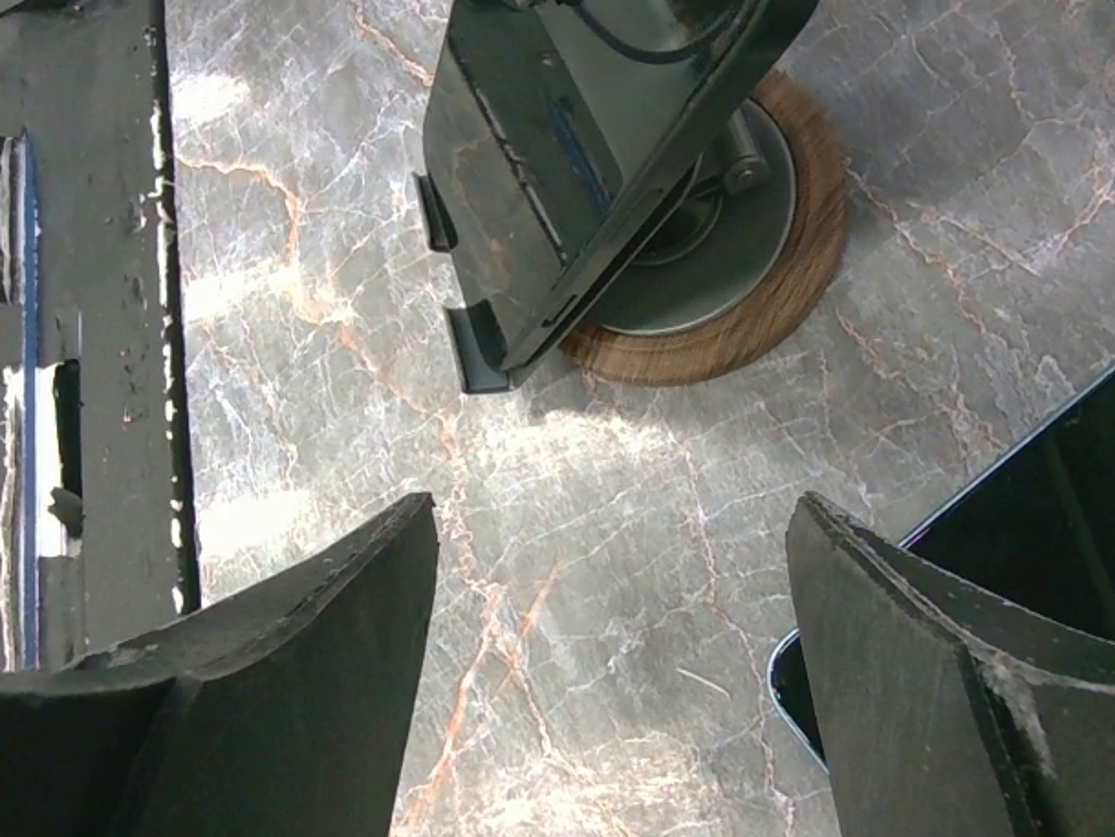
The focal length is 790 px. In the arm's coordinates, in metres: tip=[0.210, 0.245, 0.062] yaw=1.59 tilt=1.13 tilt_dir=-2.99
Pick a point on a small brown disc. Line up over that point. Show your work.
Small brown disc: at (680, 359)
Going straight down, the gripper lands at: (674, 532)
Error right in the image ~ 0.004 m
Error up in the image ~ 0.043 m
Image right, in the arm's axes = (cos(yaw), sin(yaw)) = (cos(1.59), sin(1.59)) = (-0.019, 1.000)
Image up, in the arm's axes = (-sin(yaw), cos(yaw)) = (-1.000, -0.019)
Move = error right * image right + error up * image up = 0.004 * (-0.019, 1.000) + 0.043 * (-1.000, -0.019) = (-0.043, 0.003) m
Goal = tip + move = (0.210, 0.245) + (-0.043, 0.003) = (0.167, 0.248) m
Length of the move = sqrt((-0.043)**2 + 0.003**2) = 0.043 m
Already lined up (within 0.02 m)? 0.043 >= 0.02, so no
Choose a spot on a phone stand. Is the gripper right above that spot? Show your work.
Phone stand: at (632, 187)
Going straight down, the gripper lands at: (674, 532)
Error right in the image ~ 0.008 m (measured parallel to the ground, though from here the point appears left of the landing spot)
Error up in the image ~ 0.058 m
Image right, in the arm's axes = (cos(yaw), sin(yaw)) = (cos(1.59), sin(1.59)) = (-0.019, 1.000)
Image up, in the arm's axes = (-sin(yaw), cos(yaw)) = (-1.000, -0.019)
Move = error right * image right + error up * image up = 0.008 * (-0.019, 1.000) + 0.058 * (-1.000, -0.019) = (-0.058, 0.007) m
Goal = tip + move = (0.210, 0.245) + (-0.058, 0.007) = (0.152, 0.252) m
Length of the move = sqrt((-0.058)**2 + 0.007**2) = 0.058 m
Lined up (within 0.02 m)? 0.058 >= 0.02, so no
